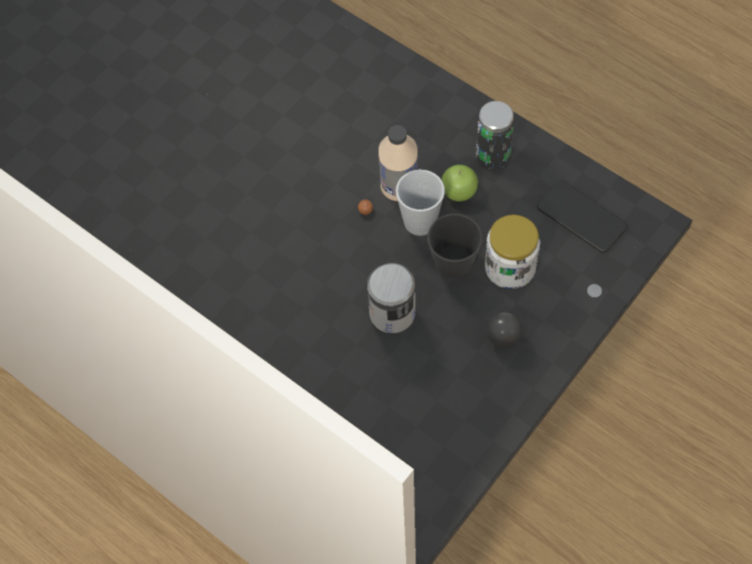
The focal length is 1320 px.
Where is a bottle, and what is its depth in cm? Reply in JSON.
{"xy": [396, 159], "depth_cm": 214.2}
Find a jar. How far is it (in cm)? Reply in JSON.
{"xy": [494, 134], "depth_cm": 217.2}
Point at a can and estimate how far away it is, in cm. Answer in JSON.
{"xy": [391, 298], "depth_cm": 204.1}
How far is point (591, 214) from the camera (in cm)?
221.4
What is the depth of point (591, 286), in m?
2.16
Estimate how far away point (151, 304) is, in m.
1.58
